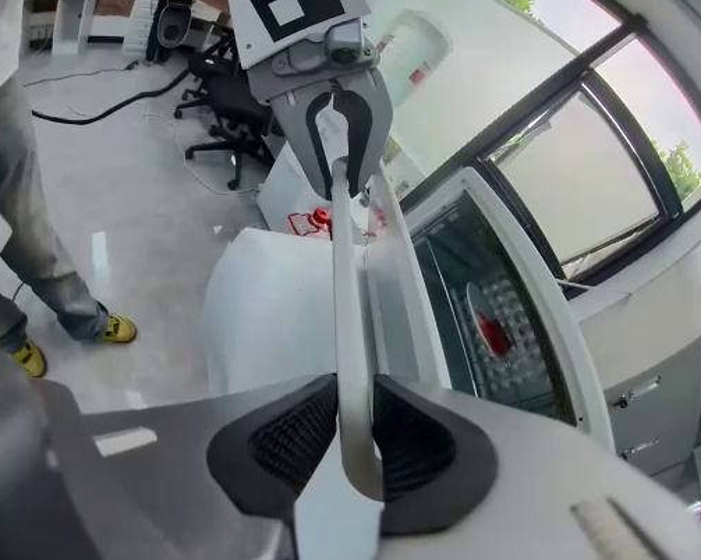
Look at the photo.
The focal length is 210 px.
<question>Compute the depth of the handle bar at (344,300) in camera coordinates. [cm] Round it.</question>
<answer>It's 13 cm away.</answer>
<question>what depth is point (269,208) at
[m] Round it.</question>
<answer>Somewhere near 1.14 m.</answer>
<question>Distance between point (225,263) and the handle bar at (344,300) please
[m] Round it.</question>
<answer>About 0.23 m, straight-line.</answer>
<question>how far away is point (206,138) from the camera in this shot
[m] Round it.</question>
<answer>Depth: 1.19 m.</answer>
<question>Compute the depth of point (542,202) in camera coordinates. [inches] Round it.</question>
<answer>Somewhere near 35 in.</answer>
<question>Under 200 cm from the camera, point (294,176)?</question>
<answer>Yes.</answer>
